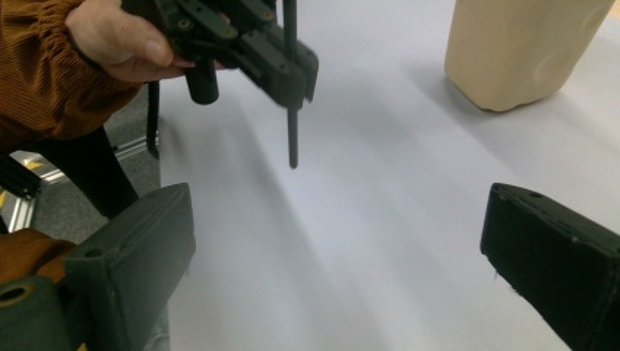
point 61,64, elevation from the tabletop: 11.4 cm.
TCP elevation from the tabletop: 12.6 cm.
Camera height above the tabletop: 21.9 cm.
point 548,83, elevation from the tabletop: 2.6 cm.
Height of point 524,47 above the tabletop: 7.0 cm.
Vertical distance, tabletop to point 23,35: 13.3 cm.
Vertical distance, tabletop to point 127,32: 14.6 cm.
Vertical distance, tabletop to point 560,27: 8.0 cm.
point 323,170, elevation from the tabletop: 0.0 cm.
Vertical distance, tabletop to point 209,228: 0.0 cm.
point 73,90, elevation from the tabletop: 9.3 cm.
